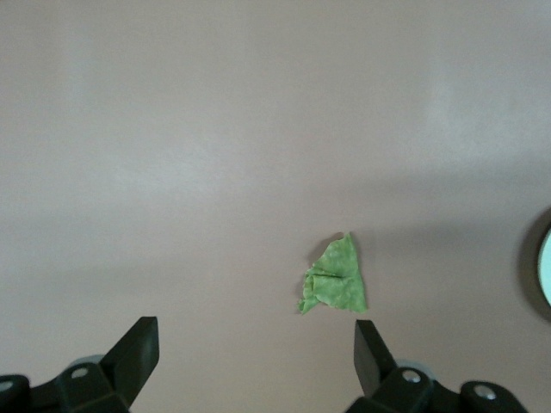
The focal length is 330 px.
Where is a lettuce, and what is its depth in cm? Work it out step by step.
Location: (335, 276)
Edges: (305, 273), (361, 273)
Size in pixels = 361 - 305 = 56 px
True size: about 7.6 cm
Depth = focal length * true size / size in pixels = 330 * 7.6 / 56 = 44.8 cm
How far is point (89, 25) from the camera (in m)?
0.450
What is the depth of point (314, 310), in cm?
47.2
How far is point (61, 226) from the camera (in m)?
0.480
